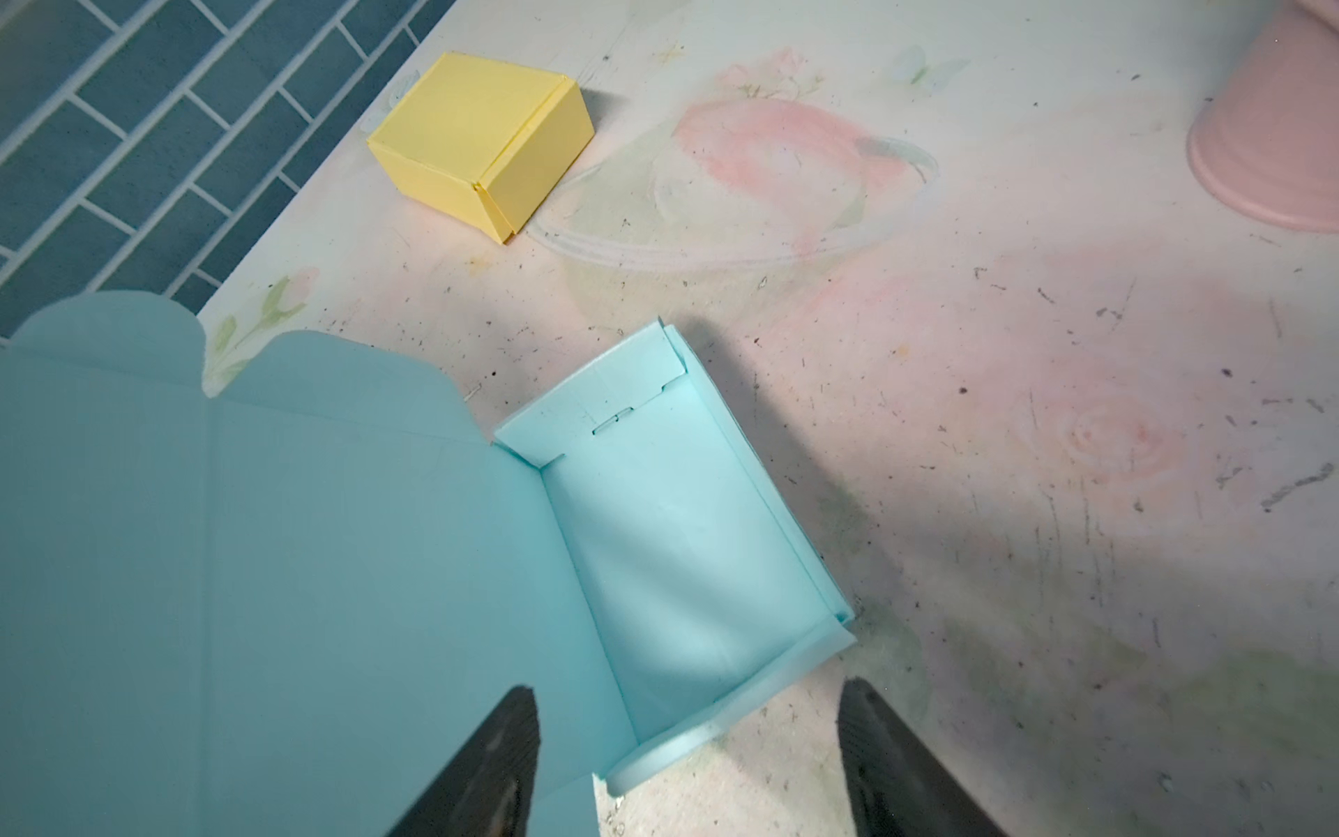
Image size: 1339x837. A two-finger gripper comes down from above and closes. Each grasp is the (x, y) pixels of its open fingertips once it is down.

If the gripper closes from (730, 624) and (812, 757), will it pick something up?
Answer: Yes

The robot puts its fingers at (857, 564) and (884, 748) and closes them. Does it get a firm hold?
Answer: No

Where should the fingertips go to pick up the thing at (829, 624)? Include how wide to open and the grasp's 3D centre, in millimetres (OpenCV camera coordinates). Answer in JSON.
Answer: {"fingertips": [[720, 665], [762, 748]], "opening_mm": 31, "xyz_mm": [23, 99, 188]}

